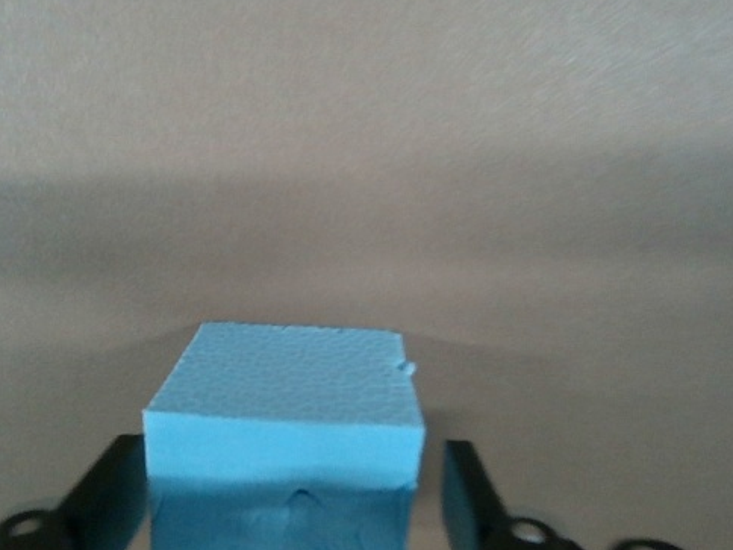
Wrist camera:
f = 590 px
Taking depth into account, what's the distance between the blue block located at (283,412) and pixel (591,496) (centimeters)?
10.5 centimetres
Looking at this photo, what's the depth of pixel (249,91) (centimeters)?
14.7 centimetres
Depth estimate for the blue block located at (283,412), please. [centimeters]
12.2 centimetres
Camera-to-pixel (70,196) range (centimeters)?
15.2 centimetres
